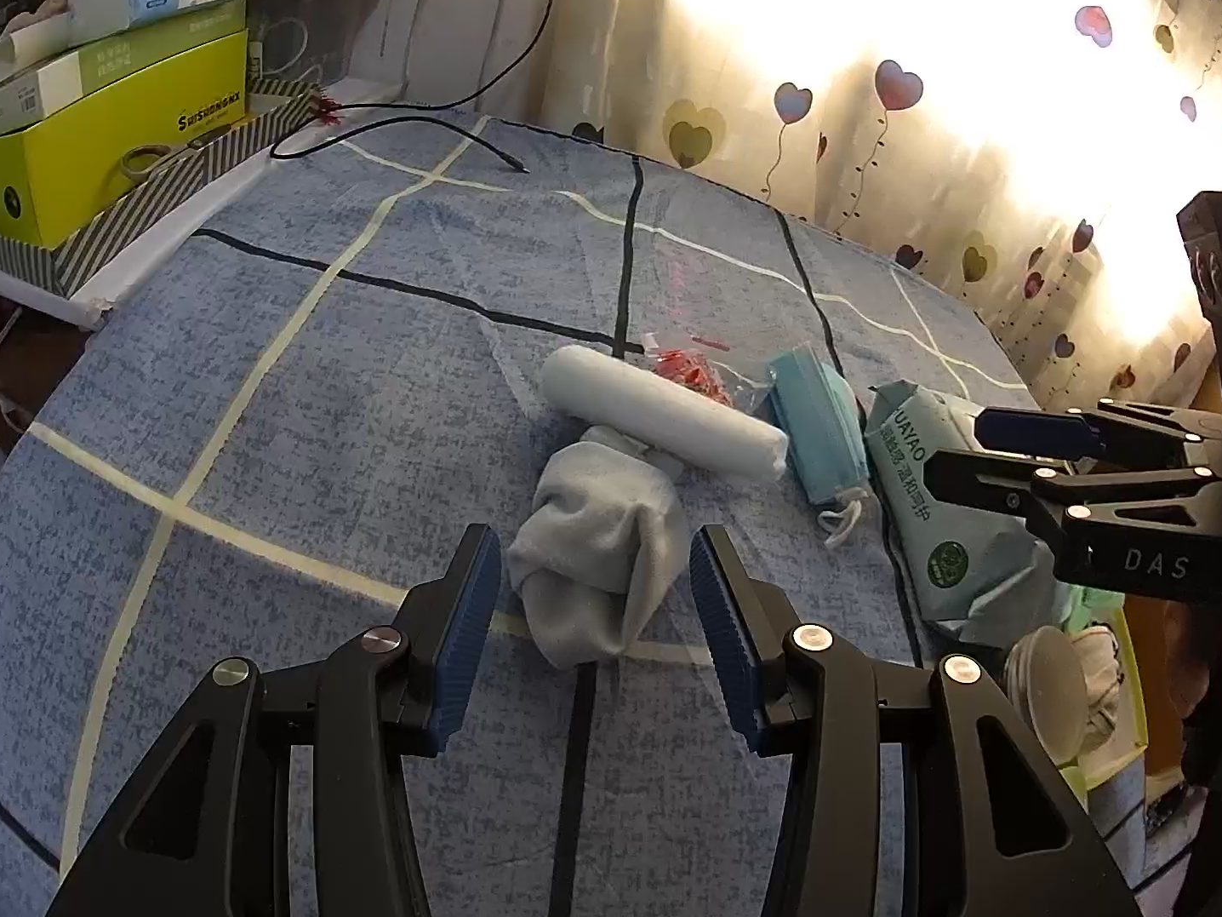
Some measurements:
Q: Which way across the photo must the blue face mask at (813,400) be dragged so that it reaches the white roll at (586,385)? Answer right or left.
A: left
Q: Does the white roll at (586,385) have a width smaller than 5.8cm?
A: yes
